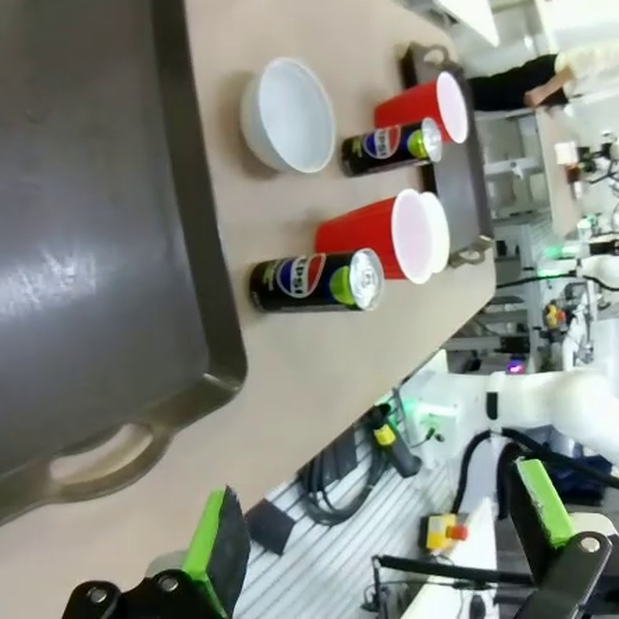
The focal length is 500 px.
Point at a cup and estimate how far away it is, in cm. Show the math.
Location: (394, 226)
Endpoints: (363, 207), (391, 279)
Span in the image = √((391 - 363)² + (279 - 207)²) = 77 px
Actual span ≈ 7.8 cm
Distance = focal length × actual span / span in the image = 500 × 7.8 / 77 = 50.6 cm
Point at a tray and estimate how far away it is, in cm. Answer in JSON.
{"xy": [71, 316], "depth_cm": 30.0}
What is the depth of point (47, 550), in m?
0.262
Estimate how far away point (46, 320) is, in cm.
28.3
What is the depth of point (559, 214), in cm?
217.7
